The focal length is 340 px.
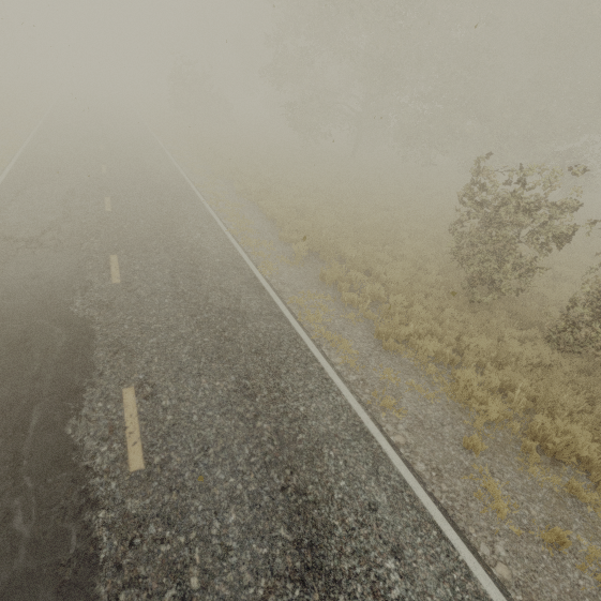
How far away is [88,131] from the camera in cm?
2238

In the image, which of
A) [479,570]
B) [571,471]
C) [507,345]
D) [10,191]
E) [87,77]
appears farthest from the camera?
[87,77]

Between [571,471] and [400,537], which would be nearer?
[400,537]

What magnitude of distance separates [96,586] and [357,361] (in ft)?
17.8

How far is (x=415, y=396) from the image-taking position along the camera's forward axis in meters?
6.99

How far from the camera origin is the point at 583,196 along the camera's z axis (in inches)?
1158

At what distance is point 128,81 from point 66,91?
3153 cm

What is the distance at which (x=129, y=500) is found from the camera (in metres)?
4.35

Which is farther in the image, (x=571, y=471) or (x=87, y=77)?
(x=87, y=77)

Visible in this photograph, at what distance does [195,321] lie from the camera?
24.5 feet

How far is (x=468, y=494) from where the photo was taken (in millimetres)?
5454

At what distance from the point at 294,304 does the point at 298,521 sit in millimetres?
5268

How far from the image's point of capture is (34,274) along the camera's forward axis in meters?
8.02

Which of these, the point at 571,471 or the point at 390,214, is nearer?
the point at 571,471

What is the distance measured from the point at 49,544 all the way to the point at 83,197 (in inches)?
472

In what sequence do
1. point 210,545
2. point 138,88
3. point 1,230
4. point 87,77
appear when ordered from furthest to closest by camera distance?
point 87,77 → point 138,88 → point 1,230 → point 210,545

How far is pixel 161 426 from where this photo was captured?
5253 mm

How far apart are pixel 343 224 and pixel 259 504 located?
457 inches

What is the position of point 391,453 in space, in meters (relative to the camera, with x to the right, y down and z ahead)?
(1.46, 2.44, 5.64)

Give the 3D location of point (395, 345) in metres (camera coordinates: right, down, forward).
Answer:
(2.21, 1.02, 8.03)

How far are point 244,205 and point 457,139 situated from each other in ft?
58.0
